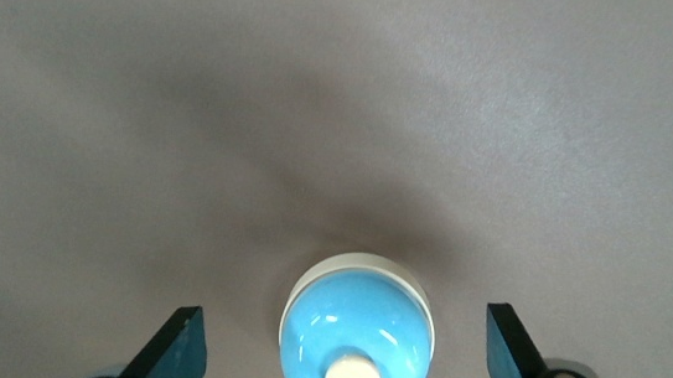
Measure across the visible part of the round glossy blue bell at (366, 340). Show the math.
Real span ~ 5.7 cm
Edges: (280, 340), (433, 340)
Apparent span = 433 - 280 = 153 px
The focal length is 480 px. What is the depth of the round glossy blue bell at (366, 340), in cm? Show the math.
Distance = focal length * real span / apparent span = 480 * 5.7 / 153 = 17.9 cm
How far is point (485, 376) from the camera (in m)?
0.20
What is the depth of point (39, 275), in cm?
20.1
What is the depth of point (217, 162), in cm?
19.5
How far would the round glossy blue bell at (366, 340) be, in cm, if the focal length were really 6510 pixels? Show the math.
Distance = focal length * real span / apparent span = 6510 * 5.7 / 153 = 242.5 cm
